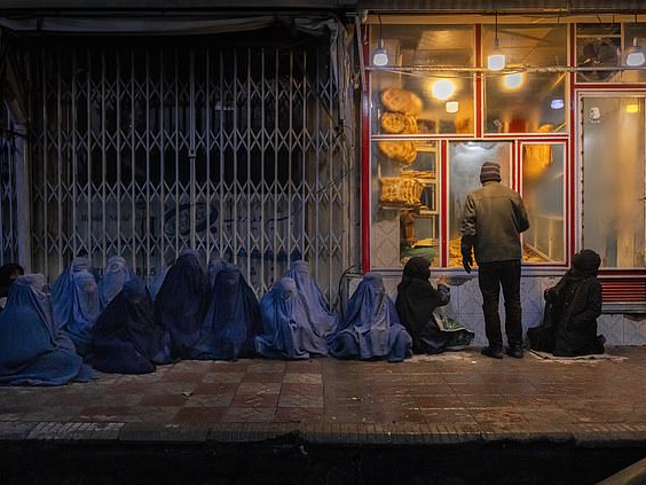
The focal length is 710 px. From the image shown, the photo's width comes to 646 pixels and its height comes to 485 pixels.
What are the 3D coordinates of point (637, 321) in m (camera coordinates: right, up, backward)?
(3.82, -0.96, -8.61)

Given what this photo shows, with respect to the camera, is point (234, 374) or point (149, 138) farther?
point (149, 138)

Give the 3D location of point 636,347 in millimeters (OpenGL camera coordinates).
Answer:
(3740, -1258, -8470)

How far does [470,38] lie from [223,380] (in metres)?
5.11

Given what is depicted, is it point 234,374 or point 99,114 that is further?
point 99,114

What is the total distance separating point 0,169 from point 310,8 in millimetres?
4367

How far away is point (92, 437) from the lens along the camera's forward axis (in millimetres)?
5018

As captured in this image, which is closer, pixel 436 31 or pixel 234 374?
pixel 234 374

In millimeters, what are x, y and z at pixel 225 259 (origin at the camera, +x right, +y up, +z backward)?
(-1200, -211, -8705)

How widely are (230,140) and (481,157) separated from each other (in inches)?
123

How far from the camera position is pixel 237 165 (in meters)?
8.89

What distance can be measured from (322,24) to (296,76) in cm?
126

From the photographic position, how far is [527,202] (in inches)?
349

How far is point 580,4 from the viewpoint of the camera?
7867 mm

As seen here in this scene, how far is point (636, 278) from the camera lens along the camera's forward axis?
870cm

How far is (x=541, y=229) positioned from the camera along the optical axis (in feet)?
29.0

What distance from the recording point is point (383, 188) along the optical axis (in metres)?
8.83

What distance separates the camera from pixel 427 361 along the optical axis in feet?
25.1

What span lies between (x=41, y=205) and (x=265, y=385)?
4.21 metres

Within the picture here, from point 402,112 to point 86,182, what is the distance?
13.3ft

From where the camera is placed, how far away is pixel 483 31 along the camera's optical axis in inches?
344
